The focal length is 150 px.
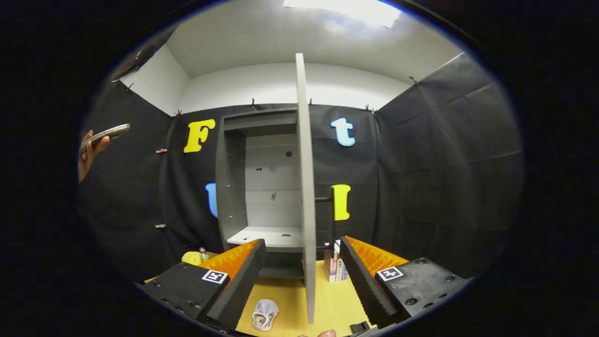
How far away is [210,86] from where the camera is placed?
127.3 cm

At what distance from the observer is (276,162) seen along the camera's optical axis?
84.7cm

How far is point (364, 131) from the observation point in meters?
1.18

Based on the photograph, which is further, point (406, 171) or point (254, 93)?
point (254, 93)

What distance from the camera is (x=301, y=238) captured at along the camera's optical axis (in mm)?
609

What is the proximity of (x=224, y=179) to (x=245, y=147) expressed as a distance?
0.32 meters

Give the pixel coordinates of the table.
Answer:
(290, 299)

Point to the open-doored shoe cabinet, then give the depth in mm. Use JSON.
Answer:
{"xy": [262, 187], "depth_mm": 828}

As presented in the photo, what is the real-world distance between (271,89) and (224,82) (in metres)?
0.63

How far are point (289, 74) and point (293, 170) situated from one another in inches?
53.62

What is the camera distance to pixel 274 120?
23.58 inches

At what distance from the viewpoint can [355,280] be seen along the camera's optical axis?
8.1 centimetres

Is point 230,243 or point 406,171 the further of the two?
point 406,171

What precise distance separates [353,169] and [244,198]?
0.80 m

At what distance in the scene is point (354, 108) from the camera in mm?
1206

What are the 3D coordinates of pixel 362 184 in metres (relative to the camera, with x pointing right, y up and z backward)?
(0.464, -0.085, -1.125)

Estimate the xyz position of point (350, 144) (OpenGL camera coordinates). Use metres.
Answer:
(0.380, 0.274, -1.151)

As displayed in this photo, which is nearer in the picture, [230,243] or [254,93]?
[230,243]

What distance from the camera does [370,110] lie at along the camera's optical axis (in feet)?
3.98
